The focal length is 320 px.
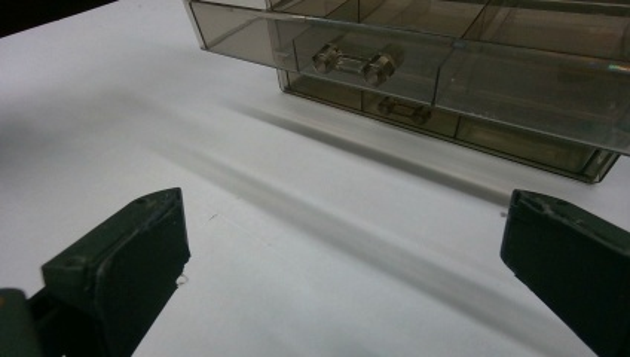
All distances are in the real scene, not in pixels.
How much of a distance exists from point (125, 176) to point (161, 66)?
0.179 meters

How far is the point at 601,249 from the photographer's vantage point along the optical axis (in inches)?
2.43

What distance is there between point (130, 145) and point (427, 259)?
0.753 ft

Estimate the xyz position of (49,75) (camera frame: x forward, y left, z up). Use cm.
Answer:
(35.7, 29.5, 11.4)

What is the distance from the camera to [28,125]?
0.933 feet

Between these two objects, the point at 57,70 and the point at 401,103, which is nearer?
the point at 401,103

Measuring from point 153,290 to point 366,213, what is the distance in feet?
0.428

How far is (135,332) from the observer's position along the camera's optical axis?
64 mm

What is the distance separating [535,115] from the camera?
116mm

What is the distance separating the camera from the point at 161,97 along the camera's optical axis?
301 mm

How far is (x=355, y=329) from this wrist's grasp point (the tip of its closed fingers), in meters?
0.066

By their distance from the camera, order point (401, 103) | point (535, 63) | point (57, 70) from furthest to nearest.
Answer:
point (57, 70) → point (401, 103) → point (535, 63)

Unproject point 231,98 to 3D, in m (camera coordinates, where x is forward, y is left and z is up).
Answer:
(0.288, 0.074, 0.070)

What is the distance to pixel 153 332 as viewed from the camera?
14.6cm

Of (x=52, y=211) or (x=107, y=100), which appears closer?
(x=52, y=211)

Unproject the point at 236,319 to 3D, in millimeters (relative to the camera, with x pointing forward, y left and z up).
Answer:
(147, 35, -65)

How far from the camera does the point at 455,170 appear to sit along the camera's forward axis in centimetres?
20.2

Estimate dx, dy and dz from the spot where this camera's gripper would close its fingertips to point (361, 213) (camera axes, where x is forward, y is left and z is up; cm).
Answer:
(7.2, -1.8, -1.4)

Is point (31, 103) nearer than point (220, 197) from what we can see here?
No

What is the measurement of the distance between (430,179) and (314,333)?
11.4 centimetres

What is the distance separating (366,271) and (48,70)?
42.4 centimetres

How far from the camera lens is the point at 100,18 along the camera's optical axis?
19.17 inches

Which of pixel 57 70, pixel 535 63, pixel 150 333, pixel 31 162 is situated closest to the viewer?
pixel 535 63

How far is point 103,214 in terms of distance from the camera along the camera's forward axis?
0.200 metres

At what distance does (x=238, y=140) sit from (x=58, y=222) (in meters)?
0.124

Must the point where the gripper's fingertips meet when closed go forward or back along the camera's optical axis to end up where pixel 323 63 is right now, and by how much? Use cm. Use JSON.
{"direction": "forward", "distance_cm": 2.9}

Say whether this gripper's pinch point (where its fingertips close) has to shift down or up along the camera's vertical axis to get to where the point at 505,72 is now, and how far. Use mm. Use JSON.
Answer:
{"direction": "up", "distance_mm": 44}
